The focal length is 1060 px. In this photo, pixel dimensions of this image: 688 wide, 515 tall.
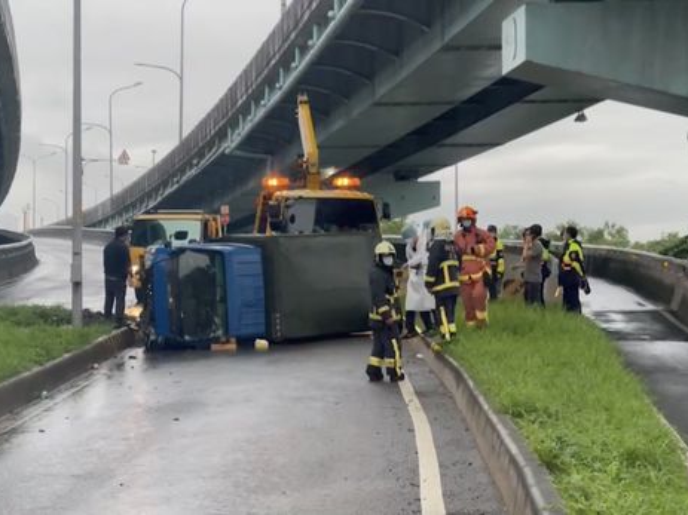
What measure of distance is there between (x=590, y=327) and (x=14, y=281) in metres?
23.2

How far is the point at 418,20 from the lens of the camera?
21.8 metres

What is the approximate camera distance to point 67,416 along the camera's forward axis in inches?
416

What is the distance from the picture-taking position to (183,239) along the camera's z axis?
2667cm

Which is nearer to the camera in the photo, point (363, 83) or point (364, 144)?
point (363, 83)

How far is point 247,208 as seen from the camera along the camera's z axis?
5674cm

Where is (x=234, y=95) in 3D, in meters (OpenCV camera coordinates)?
(-3.92, -5.77, 37.78)

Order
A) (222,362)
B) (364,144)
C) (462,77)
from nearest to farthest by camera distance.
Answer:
1. (222,362)
2. (462,77)
3. (364,144)

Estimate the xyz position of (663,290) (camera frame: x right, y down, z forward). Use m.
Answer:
(6.82, 0.70, 22.44)

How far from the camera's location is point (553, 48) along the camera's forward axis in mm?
17386

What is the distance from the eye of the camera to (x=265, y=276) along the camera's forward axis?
16294 millimetres

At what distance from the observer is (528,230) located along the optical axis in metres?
17.3

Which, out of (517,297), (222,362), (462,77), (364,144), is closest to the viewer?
(222,362)

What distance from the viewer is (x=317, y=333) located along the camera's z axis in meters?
16.5

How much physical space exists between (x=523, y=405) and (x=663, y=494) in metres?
2.62

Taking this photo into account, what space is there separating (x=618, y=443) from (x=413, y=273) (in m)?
8.07

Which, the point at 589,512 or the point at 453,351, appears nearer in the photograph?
the point at 589,512

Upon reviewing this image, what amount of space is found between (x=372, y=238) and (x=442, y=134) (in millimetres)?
16926

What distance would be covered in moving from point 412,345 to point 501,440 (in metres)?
8.49

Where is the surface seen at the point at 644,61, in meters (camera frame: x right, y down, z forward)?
(5.01, -3.27, 17.56)

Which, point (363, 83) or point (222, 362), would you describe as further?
point (363, 83)

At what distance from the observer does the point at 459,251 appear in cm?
1422

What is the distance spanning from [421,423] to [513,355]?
2.40 metres
